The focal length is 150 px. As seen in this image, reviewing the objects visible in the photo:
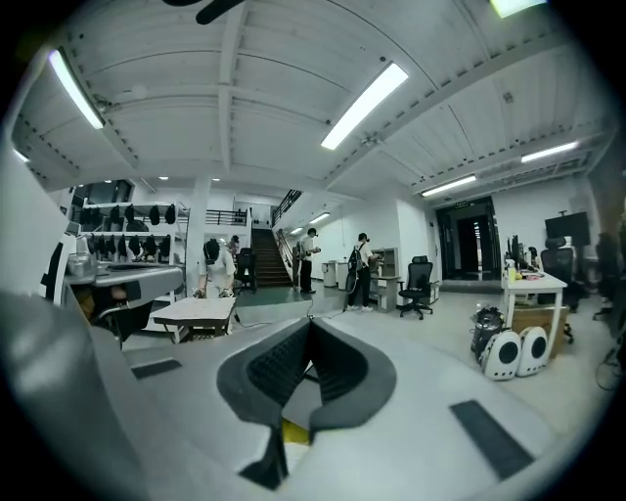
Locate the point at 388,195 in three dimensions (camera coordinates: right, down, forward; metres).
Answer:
(1.693, -1.150, 3.006)

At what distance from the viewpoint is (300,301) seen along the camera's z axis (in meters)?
2.784

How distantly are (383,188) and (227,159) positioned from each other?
3233 millimetres

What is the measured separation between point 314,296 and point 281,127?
3.158m

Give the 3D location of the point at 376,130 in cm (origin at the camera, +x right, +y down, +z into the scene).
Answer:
(88.5, -163.7, 167.4)

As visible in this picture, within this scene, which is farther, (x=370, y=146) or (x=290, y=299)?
(x=290, y=299)

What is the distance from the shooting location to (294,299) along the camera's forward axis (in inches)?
114.80

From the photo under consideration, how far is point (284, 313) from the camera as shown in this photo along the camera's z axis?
2.603 metres

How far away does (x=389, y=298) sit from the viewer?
2684 mm

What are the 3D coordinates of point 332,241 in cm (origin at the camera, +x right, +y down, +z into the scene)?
(60.2, -16.6, 473.2)

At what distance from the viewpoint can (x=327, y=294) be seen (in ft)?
11.205

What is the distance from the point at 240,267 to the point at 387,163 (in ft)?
12.637

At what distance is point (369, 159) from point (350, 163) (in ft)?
1.206

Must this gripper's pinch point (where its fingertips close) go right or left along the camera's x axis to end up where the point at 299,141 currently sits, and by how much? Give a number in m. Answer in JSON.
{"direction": "left", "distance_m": 0.200}

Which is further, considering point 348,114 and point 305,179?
point 305,179

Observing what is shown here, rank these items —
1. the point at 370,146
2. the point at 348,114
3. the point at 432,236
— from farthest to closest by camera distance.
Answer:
the point at 432,236
the point at 370,146
the point at 348,114

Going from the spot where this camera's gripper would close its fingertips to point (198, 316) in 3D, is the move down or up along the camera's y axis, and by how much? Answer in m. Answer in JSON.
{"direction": "down", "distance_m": 0.475}

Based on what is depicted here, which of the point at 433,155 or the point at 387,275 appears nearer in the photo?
the point at 433,155

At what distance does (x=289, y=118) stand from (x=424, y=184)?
3159mm

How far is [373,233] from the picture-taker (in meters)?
3.375

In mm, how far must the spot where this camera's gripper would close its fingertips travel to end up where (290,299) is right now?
3040

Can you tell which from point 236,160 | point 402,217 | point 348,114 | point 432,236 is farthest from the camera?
point 432,236

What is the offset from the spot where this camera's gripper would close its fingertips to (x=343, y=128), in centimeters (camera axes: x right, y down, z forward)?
(32.9, -130.3, 119.7)

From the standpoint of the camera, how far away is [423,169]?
7.830ft

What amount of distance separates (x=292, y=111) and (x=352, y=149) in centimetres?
113.8

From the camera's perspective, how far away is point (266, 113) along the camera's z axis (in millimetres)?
1413

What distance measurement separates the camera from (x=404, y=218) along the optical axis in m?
2.942
